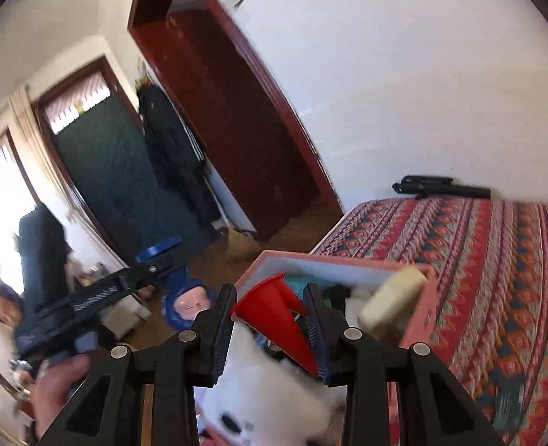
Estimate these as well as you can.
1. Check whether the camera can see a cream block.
yes
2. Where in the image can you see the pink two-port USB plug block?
I can't spot any pink two-port USB plug block.
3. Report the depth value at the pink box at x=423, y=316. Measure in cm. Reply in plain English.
The pink box at x=423, y=316 sits about 22.3 centimeters away.
